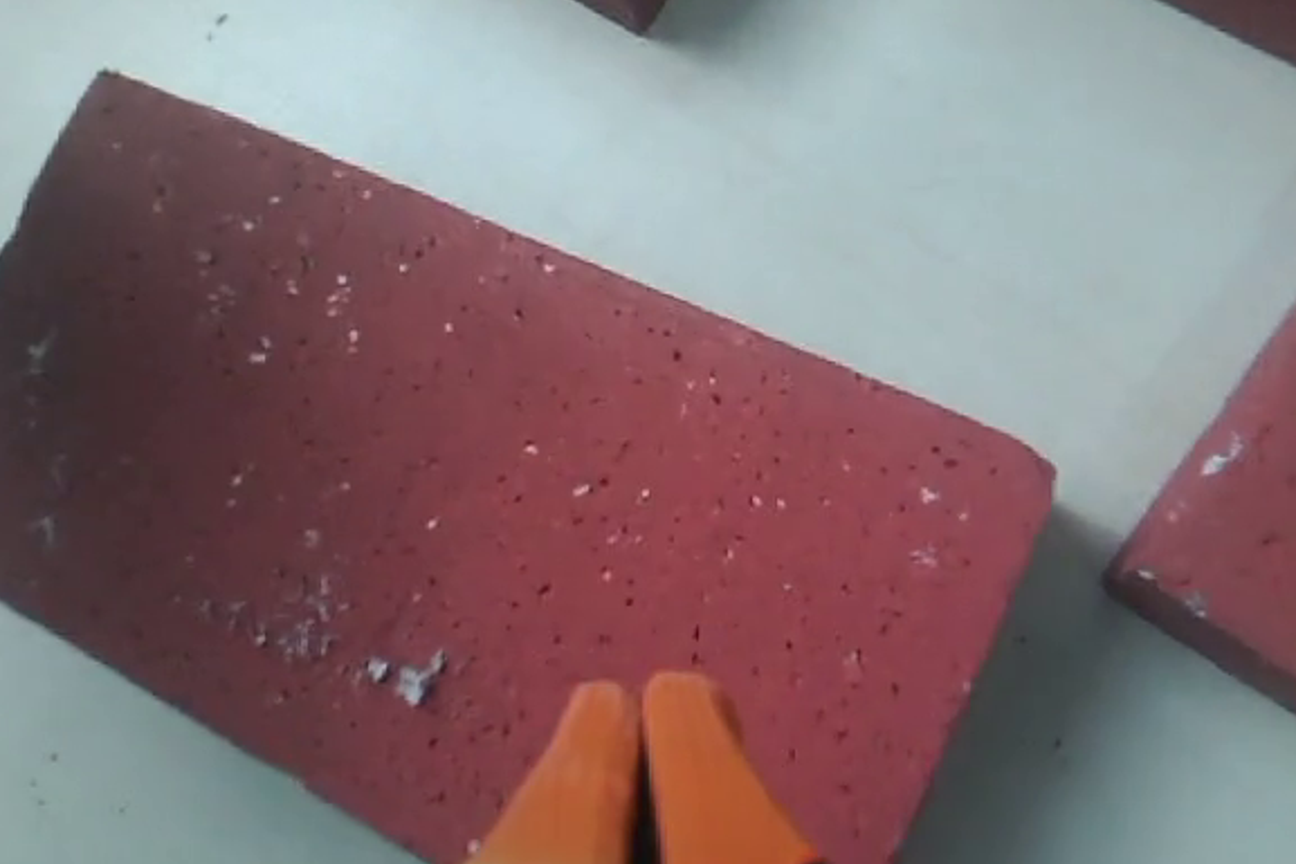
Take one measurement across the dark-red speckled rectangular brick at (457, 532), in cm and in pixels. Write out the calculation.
Physical size ≈ 11.7 cm
Edge pixels: (344, 807), (571, 259)
Apparent size = sqrt((571 - 344)^2 + (807 - 259)^2) = 593 px
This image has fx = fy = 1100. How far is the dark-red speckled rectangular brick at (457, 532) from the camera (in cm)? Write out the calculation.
Depth = focal length * physical size / apparent size = 1100 * 11.7 / 593 = 21.7 cm
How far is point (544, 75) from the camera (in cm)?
28.8
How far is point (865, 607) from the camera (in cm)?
20.2
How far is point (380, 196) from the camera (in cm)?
23.3
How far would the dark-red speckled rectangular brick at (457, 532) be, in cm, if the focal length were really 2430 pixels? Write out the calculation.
Depth = focal length * physical size / apparent size = 2430 * 11.7 / 593 = 47.9 cm
